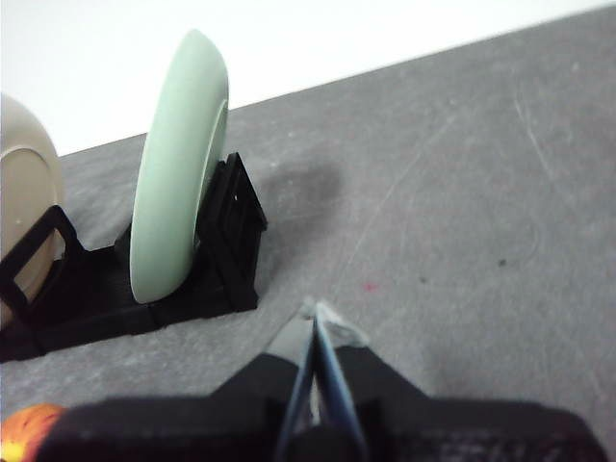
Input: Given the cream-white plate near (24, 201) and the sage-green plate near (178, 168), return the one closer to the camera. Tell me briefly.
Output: That's the sage-green plate.
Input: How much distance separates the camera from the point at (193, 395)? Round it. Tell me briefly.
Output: That's 27 centimeters.
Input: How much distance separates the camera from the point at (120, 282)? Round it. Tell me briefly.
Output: Its depth is about 39 centimeters.
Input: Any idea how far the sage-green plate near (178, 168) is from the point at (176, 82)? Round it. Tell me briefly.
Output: roughly 5 centimeters
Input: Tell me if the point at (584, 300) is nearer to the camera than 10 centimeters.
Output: No.
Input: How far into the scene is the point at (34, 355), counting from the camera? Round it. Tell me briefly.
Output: Roughly 34 centimeters from the viewpoint.
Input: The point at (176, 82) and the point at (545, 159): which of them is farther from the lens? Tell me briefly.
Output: The point at (545, 159) is more distant.
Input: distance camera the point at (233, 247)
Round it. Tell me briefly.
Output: 31 centimeters, roughly.
